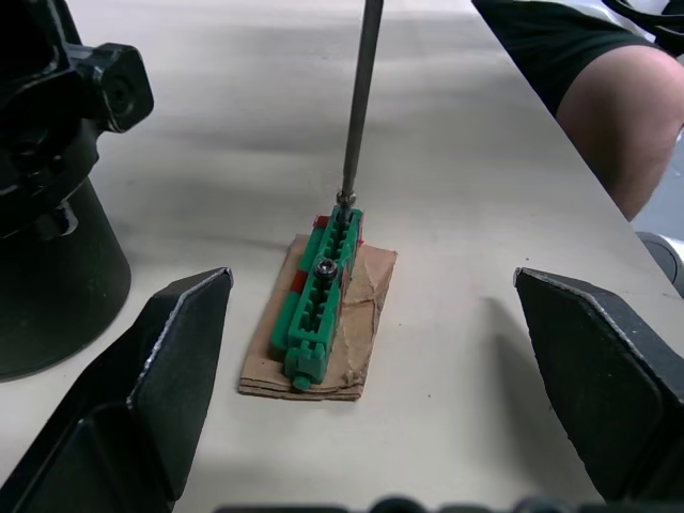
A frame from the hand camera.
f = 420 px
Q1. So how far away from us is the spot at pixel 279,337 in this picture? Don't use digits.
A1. Nine centimetres

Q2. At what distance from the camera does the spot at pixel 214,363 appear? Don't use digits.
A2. Nine centimetres

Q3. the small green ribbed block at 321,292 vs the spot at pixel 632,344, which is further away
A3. The small green ribbed block at 321,292

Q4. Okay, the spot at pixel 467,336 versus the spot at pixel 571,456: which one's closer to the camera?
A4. The spot at pixel 571,456

